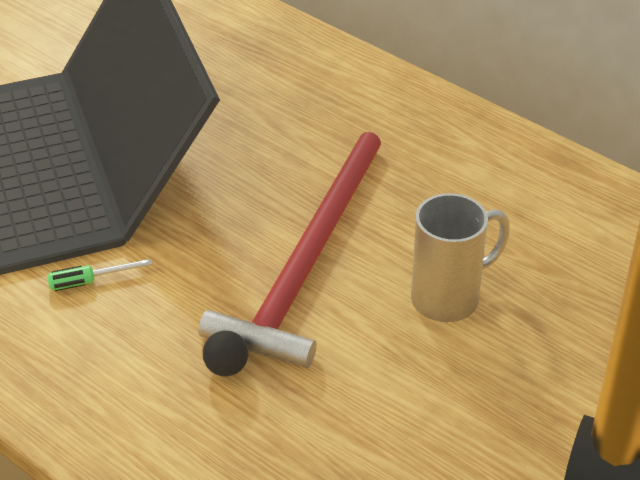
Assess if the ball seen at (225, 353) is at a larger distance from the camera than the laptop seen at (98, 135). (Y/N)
N
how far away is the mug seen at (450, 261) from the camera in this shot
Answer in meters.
1.27 m
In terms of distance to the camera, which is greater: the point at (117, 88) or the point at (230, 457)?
The point at (117, 88)
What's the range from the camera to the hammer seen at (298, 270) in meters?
1.35 m
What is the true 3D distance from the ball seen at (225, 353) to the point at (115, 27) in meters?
0.46 m
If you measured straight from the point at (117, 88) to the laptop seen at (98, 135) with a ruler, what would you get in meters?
0.06 m
